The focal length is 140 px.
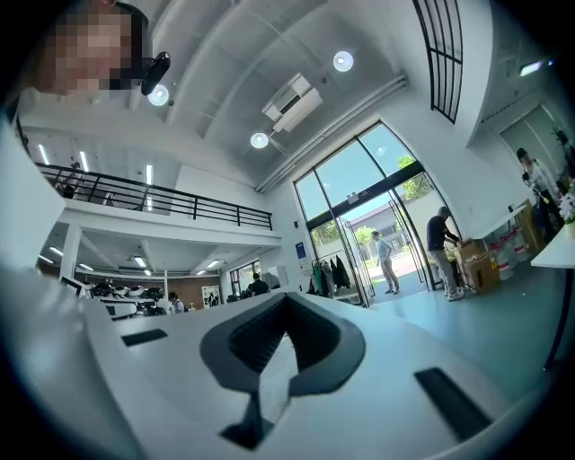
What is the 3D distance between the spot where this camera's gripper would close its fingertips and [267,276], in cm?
459.9

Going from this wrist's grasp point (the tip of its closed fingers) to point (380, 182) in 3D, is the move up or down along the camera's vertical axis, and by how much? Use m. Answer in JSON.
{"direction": "up", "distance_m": 1.163}

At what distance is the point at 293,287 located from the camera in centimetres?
405.5

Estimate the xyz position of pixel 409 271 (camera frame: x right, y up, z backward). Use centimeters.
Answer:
(311.3, -118.0, -266.8)

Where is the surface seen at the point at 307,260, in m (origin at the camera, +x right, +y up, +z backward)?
(0.583, -1.033, -3.863)

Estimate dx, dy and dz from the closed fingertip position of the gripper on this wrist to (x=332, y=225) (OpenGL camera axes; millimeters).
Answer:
(1324, 51, -3724)

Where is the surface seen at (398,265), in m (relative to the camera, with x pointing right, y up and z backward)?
(2.896, -1.040, -2.877)

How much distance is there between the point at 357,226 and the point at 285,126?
3.685 m

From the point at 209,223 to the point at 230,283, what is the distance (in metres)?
4.863

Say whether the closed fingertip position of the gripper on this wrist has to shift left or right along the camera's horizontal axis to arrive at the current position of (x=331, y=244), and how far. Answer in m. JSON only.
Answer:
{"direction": "right", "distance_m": 1.258}

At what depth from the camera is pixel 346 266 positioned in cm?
335.4

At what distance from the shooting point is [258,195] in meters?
5.379

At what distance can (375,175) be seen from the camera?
123.61 inches

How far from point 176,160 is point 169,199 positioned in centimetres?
158.8

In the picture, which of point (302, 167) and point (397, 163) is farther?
point (302, 167)

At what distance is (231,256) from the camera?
211.16 inches

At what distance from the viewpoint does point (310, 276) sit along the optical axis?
3.711 metres

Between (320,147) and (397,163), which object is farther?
(320,147)

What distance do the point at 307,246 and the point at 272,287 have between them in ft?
5.877

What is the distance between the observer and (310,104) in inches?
118.61

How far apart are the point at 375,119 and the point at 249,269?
7.582 meters

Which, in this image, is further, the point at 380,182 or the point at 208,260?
the point at 208,260

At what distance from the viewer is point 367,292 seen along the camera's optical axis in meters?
3.041

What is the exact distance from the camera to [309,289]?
341.4 centimetres

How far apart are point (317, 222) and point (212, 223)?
3006 mm
